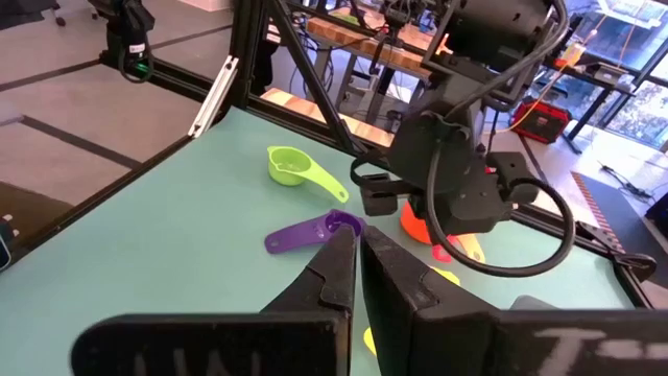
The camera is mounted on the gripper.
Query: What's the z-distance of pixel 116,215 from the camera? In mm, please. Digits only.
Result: 377
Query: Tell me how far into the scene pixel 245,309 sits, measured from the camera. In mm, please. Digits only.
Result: 333
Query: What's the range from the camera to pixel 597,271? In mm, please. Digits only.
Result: 544
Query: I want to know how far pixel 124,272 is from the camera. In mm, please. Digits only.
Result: 328
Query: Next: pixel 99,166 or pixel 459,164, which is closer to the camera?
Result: pixel 459,164
